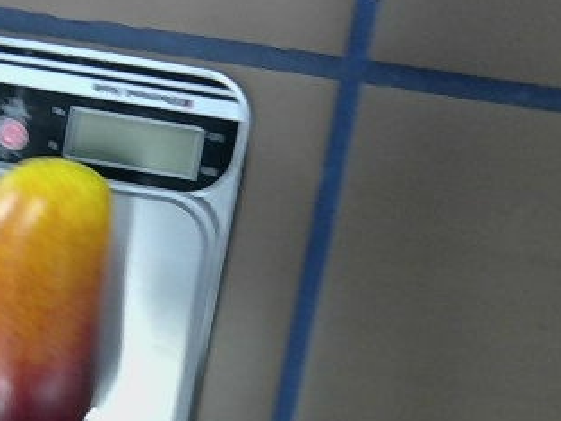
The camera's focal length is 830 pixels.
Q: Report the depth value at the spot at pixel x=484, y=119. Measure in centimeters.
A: 37.4 cm
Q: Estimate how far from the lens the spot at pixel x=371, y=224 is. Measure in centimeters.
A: 36.8 cm
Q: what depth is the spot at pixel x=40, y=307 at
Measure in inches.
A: 10.8 in
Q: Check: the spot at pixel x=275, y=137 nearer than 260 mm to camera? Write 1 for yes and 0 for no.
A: 0
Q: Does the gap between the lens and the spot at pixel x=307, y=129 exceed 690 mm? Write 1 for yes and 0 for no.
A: 0
